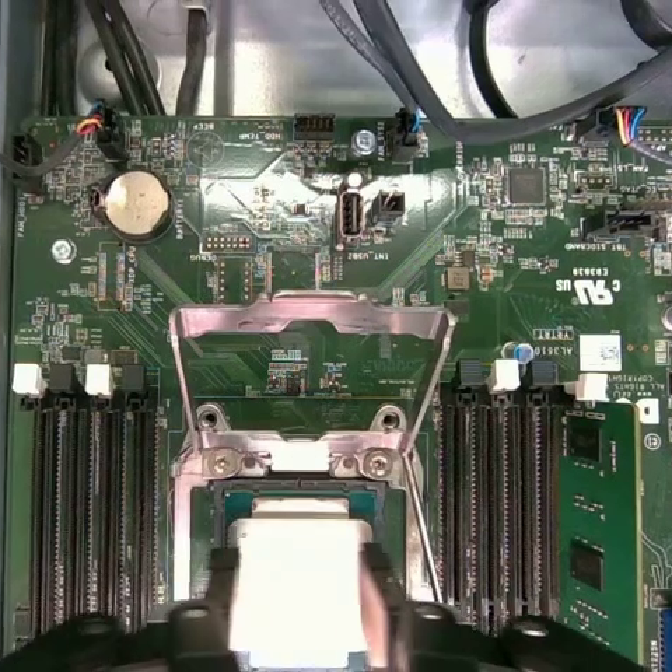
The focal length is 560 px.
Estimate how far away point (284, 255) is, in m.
0.174
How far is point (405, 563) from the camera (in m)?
0.166
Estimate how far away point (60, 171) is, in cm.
17.6
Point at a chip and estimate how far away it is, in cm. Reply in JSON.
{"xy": [527, 181], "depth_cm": 17.5}
